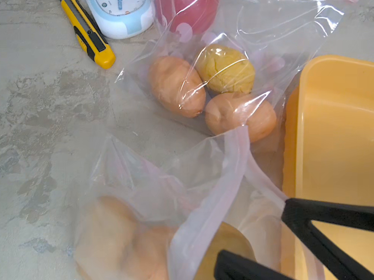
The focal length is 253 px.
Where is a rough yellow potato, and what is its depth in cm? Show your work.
Position in the image: (225, 68)
Edges: (196, 61), (254, 81)
Span in pixels = √((254 − 196)² + (81 − 61)²) = 61 px
True span ≈ 8.1 cm
Distance = focal length × true span ÷ span in pixels = 253 × 8.1 ÷ 61 = 33.6 cm
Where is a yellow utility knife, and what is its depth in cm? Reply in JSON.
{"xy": [85, 24], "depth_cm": 39.2}
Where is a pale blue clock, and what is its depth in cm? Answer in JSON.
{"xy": [120, 4], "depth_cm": 39.1}
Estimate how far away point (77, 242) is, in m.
0.30
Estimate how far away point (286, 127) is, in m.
0.34
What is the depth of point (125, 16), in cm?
37.7
